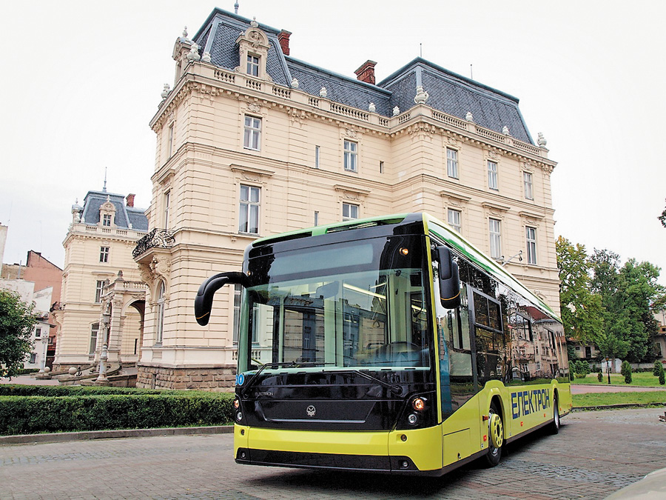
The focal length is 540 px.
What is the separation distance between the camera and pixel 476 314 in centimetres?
818

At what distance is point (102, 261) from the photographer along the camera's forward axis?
53062 millimetres

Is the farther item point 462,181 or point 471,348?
point 462,181

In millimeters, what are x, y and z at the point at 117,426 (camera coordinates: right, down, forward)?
(-5456, 4455, 13711)

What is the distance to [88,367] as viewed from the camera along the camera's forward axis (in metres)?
47.5

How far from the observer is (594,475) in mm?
8117

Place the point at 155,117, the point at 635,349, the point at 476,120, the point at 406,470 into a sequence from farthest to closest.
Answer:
the point at 635,349
the point at 476,120
the point at 155,117
the point at 406,470

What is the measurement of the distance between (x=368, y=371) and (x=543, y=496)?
277 cm

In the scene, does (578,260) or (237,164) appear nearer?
(237,164)

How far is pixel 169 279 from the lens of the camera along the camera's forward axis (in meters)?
25.3

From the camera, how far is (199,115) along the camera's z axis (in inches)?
1005

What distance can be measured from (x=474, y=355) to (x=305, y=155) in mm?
22002

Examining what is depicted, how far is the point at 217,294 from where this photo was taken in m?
24.6

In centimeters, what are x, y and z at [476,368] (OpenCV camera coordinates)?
(205, 170, 777)

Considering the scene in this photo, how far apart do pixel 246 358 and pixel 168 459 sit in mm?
3847

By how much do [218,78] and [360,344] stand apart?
74.0 ft

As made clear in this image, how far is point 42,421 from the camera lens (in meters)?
12.9

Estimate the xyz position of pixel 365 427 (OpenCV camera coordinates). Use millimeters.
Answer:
(369, 2028, 6215)

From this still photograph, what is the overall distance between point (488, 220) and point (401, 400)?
29112 mm

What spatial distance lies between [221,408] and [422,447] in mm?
10567

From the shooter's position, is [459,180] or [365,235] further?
[459,180]

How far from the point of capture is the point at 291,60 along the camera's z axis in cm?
3088

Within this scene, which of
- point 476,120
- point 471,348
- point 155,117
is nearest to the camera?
point 471,348
